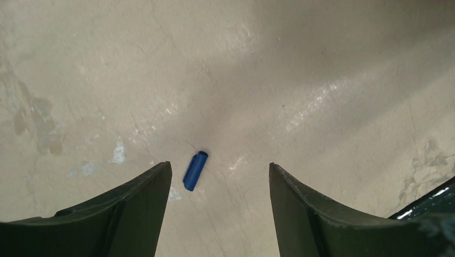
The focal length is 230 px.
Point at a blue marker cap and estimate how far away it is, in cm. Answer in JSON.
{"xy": [199, 158], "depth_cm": 23.0}
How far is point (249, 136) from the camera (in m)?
0.234
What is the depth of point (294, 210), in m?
0.089
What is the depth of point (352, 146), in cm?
24.2
